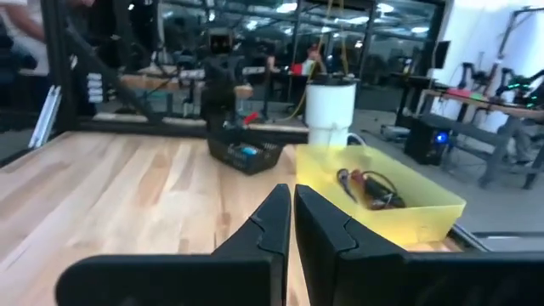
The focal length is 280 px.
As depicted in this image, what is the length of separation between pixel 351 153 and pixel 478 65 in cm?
432.8

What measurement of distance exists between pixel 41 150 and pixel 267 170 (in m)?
0.465

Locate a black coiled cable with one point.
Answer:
(366,189)

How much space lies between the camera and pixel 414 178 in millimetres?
490

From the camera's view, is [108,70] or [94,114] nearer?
[108,70]

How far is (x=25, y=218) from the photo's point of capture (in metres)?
0.360

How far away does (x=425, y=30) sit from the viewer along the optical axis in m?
4.260

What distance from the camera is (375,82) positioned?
4.528 m

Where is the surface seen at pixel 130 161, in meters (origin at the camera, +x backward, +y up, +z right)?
(-0.561, -0.017, -0.286)

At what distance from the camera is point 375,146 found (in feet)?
11.239

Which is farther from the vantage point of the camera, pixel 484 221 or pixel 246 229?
pixel 484 221

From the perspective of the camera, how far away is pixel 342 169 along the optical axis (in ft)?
1.946

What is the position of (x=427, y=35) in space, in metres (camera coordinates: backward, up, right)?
(-4.267, 1.822, 2.435)

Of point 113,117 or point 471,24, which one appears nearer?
point 113,117

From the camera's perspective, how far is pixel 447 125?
9.984 ft

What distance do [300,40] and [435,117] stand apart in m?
2.173

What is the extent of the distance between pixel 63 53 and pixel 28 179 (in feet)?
1.060

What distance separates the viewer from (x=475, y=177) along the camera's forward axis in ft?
9.641
